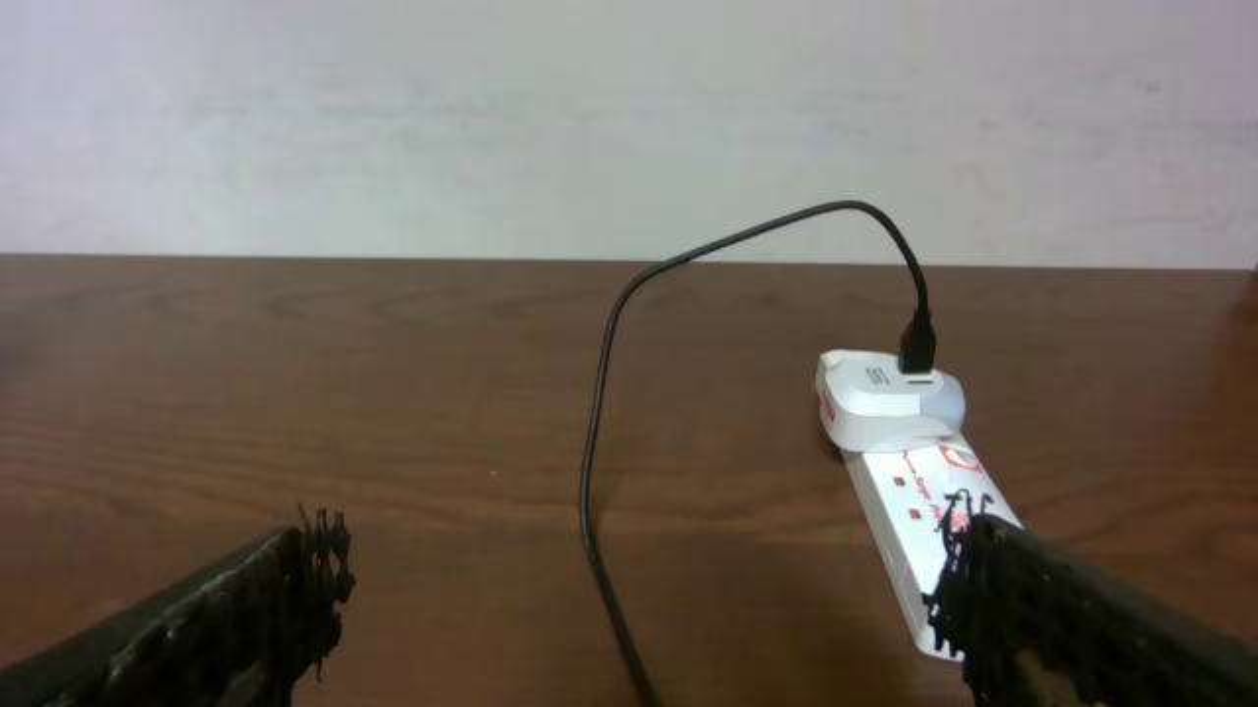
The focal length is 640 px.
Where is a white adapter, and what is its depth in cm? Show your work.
Position in the image: (893, 413)
Opposite edges: (866, 514), (982, 466)
Apparent size = sqrt((982 - 866)**2 + (514 - 466)**2) = 126 px
Real size ~ 6.1 cm
Distance from the camera = focal length * real size / apparent size = 640 * 6.1 / 126 = 31.0 cm
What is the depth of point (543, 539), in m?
0.318
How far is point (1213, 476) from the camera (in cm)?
34.2
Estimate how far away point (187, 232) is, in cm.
63.3
